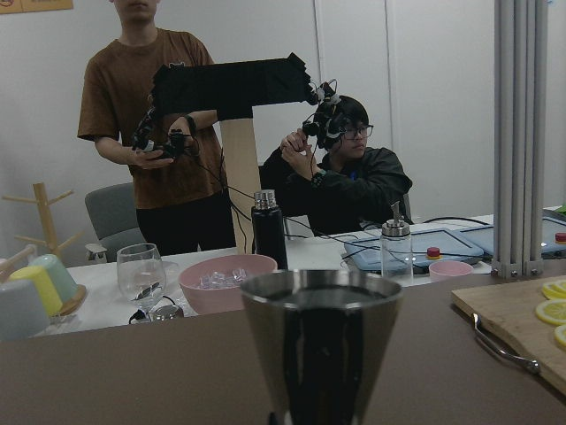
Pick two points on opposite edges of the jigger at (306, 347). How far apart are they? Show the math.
True size ≈ 5.5 cm
Edges: (256, 347), (386, 347)
Apparent size = 386 - 256 = 130 px
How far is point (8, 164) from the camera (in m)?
2.38
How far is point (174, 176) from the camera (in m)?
1.52
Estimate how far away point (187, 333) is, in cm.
57.1
